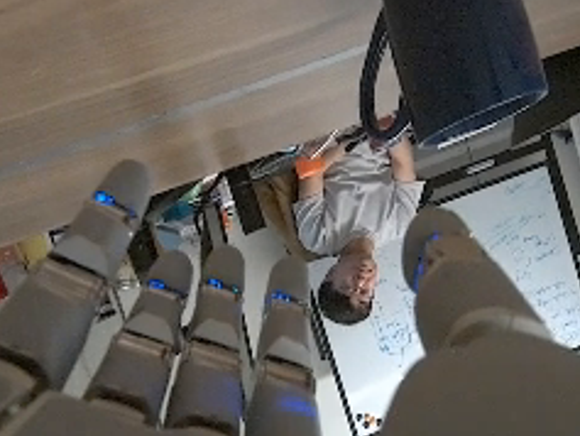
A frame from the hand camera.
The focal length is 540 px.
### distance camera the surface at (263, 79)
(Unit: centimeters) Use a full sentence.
The depth of the surface at (263, 79) is 46.7 cm.

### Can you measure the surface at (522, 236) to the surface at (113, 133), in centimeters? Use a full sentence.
The Euclidean distance from the surface at (522, 236) to the surface at (113, 133) measures 213.6 cm.

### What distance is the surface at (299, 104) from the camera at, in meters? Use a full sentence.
In this image, the depth of the surface at (299, 104) is roughly 0.562 m.

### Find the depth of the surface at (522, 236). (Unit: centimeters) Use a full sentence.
In this image, the depth of the surface at (522, 236) is roughly 226.8 cm.

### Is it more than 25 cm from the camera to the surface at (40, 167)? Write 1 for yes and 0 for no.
1

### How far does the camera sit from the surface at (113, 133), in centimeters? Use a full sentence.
From where the picture was taken, the surface at (113, 133) is about 45.8 cm away.

